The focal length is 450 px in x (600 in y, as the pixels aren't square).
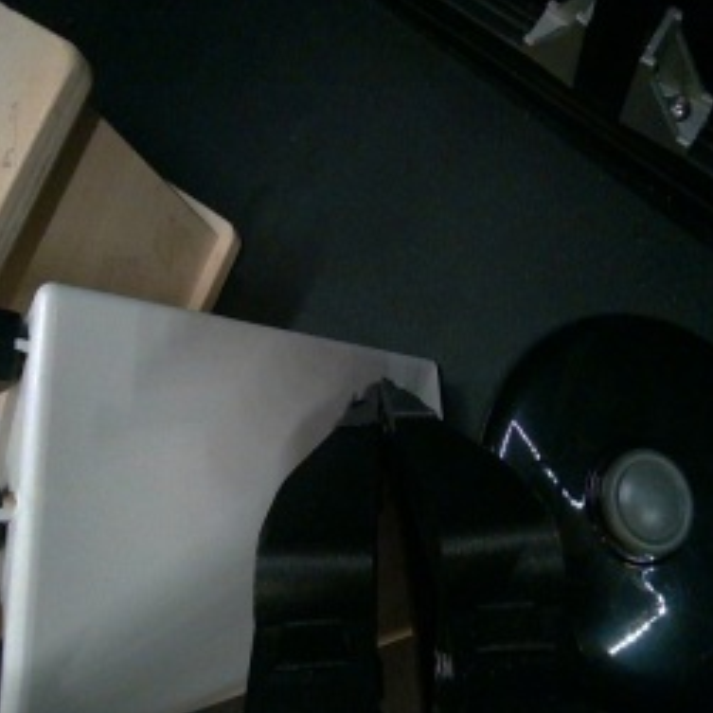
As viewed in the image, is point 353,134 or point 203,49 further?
point 203,49

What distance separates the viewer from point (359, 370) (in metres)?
0.151

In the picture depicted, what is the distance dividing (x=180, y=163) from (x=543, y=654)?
27.2 centimetres

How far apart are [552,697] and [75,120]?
7.02 inches

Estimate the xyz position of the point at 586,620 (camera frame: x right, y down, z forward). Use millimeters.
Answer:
(84, 72, 160)

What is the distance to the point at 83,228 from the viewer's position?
17.0 cm

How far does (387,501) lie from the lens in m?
0.128

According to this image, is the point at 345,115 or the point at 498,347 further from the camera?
the point at 345,115

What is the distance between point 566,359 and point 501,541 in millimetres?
125

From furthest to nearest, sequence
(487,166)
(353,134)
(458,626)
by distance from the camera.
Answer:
(353,134), (487,166), (458,626)

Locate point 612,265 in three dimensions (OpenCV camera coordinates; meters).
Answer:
(0.109, -0.029, 0.190)

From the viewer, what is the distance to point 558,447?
17.3cm

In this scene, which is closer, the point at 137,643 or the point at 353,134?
the point at 137,643

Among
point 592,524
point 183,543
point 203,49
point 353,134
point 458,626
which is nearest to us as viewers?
point 458,626

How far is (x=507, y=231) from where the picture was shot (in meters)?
0.206

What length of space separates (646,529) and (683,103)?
0.123 m

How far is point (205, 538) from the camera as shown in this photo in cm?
10.4

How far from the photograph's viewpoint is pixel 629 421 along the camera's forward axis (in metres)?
0.167

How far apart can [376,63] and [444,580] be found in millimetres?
227

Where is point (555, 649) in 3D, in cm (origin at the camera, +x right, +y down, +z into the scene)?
(3.1, 3.4, 6.8)

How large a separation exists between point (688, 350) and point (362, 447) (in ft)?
0.466

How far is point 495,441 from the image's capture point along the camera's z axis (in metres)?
0.182

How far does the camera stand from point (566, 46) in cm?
18.3
